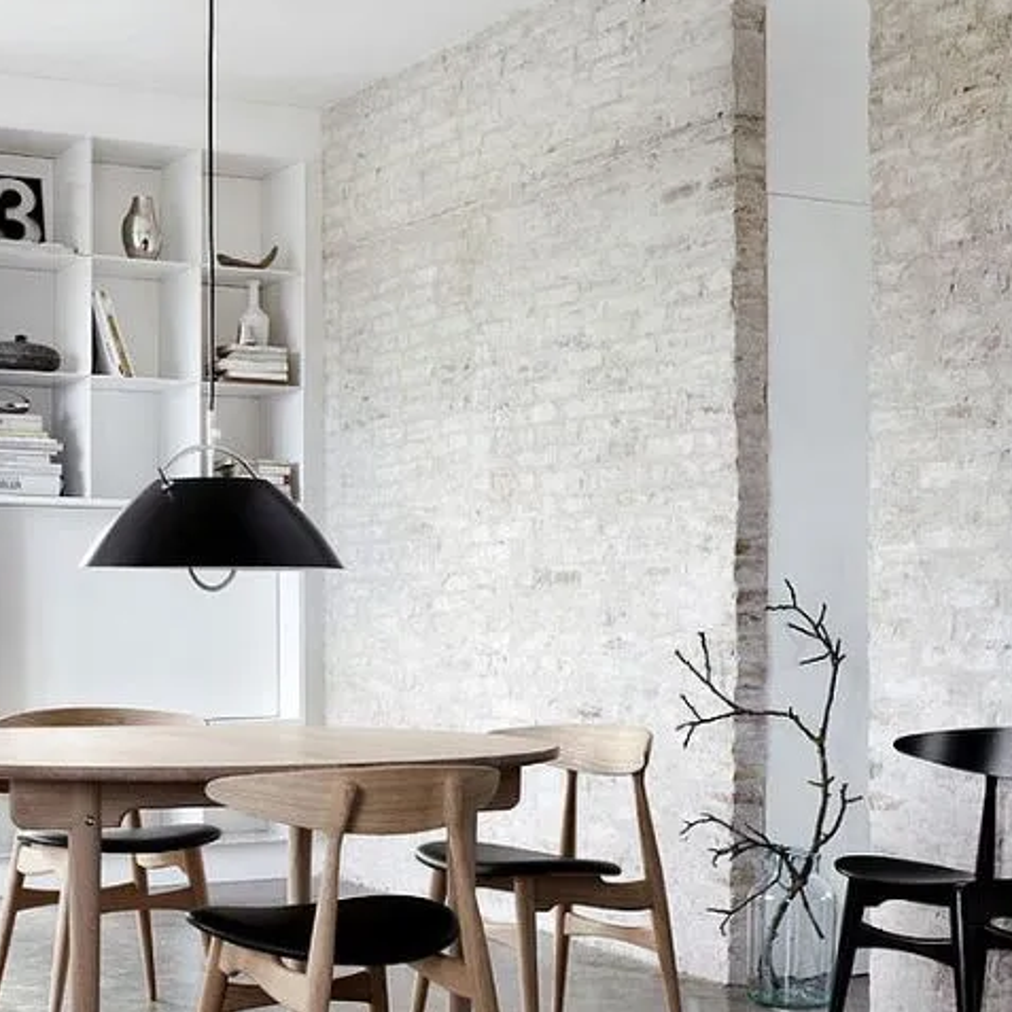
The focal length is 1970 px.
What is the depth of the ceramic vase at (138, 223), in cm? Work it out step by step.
Edge pixels: (141, 195), (141, 259)
Real size ≈ 25.2 cm
Apparent size = 259 - 195 = 64 px
Depth = focal length × real size / apparent size = 1970 × 25.2 / 64 = 775.7 cm
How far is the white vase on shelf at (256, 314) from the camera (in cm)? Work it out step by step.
Edge pixels: (256, 280), (253, 347)
Real size ≈ 27.2 cm
Apparent size = √((256 - 253)² + (347 - 280)²) = 67 px
Depth = focal length × real size / apparent size = 1970 × 27.2 / 67 = 799.8 cm
